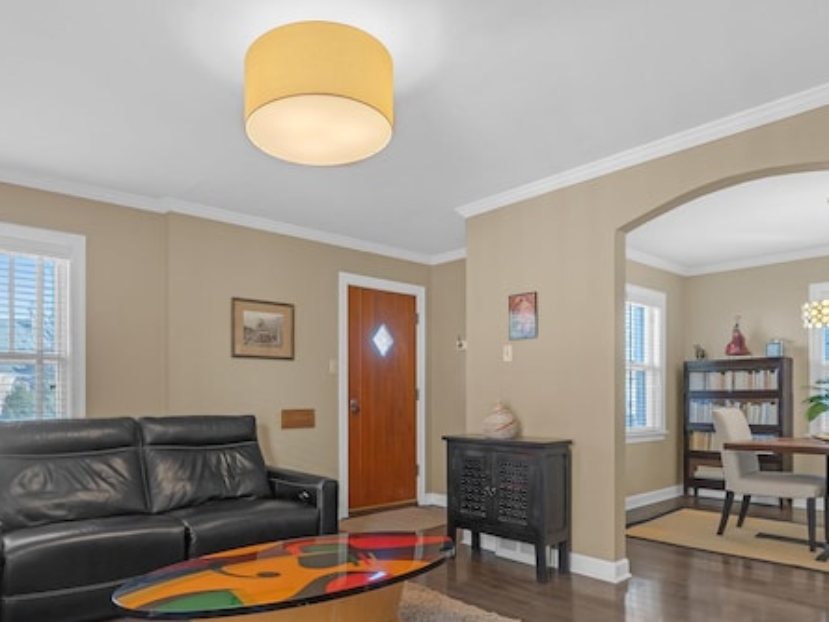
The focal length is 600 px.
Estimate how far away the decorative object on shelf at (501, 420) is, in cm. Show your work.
Endpoints: (481, 425), (520, 425)
Real size ≈ 25.1 cm
Size in pixels = 520 - 481 = 39 px
Depth = focal length × real size / size in pixels = 600 × 25.1 / 39 = 386.2 cm
